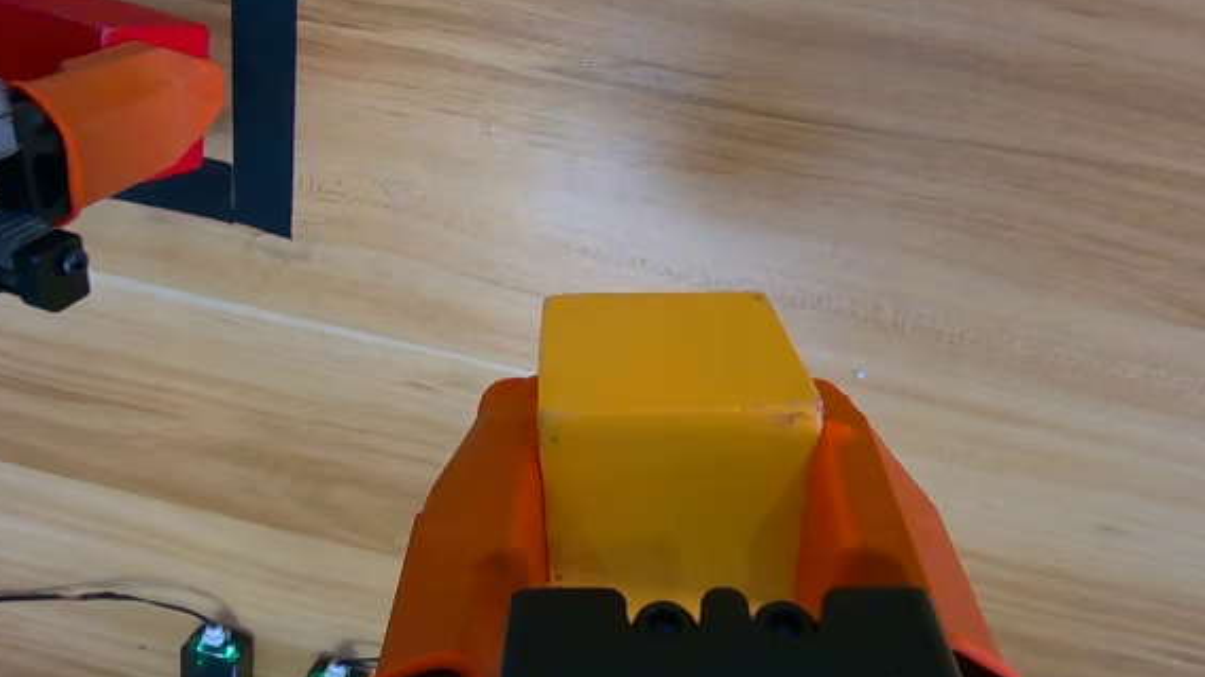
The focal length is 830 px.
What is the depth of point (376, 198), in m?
0.258
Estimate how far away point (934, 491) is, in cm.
27.6
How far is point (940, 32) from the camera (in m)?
0.218
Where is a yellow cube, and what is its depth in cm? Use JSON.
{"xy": [679, 397], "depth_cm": 12.0}
